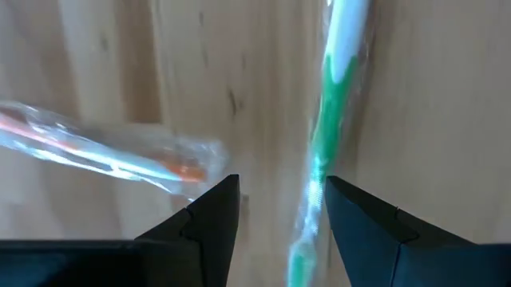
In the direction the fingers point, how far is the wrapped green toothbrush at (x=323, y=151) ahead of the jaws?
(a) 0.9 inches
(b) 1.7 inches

(a) 0.9 inches

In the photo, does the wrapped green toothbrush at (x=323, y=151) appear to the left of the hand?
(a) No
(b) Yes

(a) No

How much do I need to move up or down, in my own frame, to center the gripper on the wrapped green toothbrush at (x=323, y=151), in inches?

up 0.4 inches

